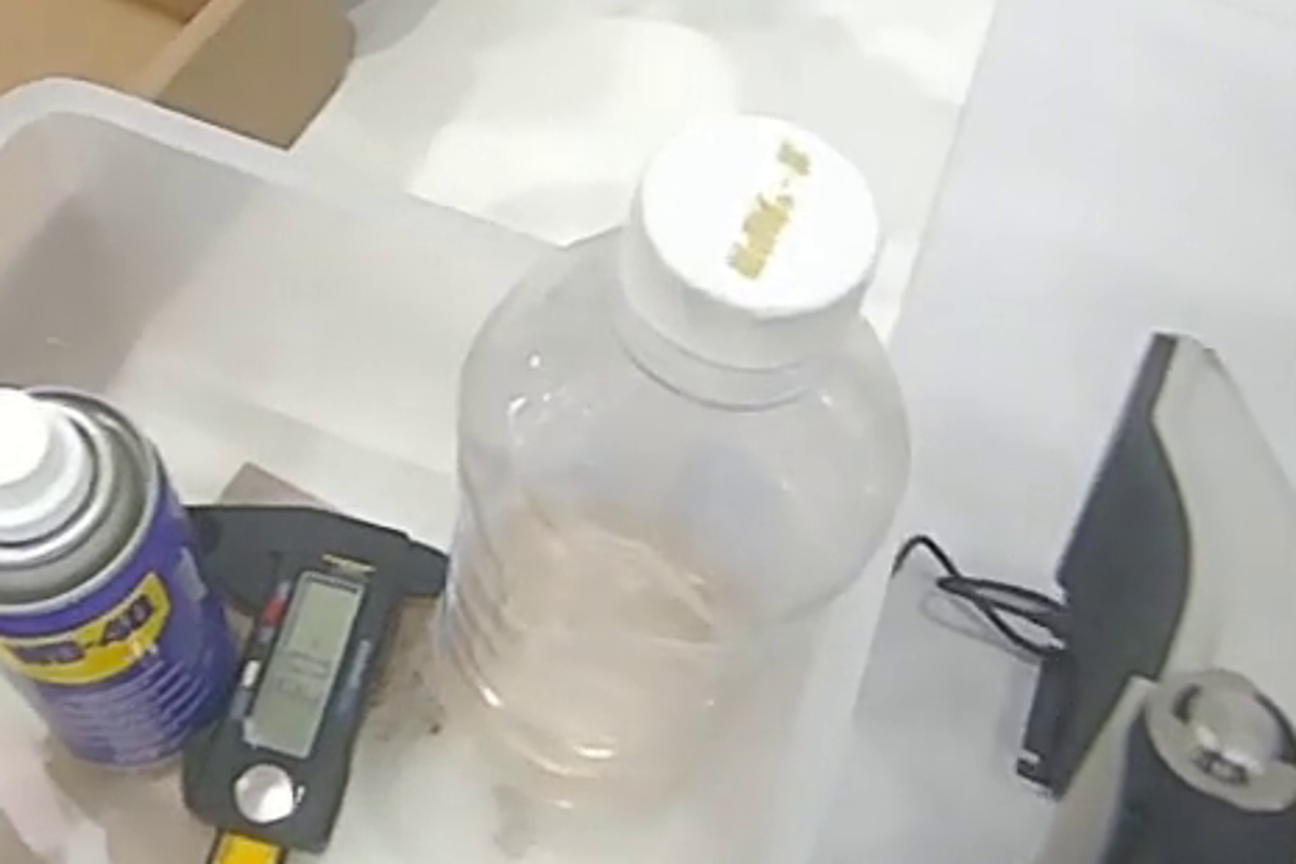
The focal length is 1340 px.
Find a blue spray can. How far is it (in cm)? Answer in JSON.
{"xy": [51, 525], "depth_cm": 21.5}
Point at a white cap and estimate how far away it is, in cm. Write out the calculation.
Location: (756, 229)
Edges: (712, 360), (791, 124)
Size in pixels = √((791 - 712)² + (360 - 124)²) = 249 px
True size ≈ 3.1 cm
Depth = focal length · true size / size in pixels = 1340 · 3.1 / 249 = 16.7 cm
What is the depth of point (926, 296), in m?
1.225
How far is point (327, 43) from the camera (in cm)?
40.3
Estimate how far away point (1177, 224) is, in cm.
126.2
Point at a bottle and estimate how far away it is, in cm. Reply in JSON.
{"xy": [681, 444], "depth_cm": 18.3}
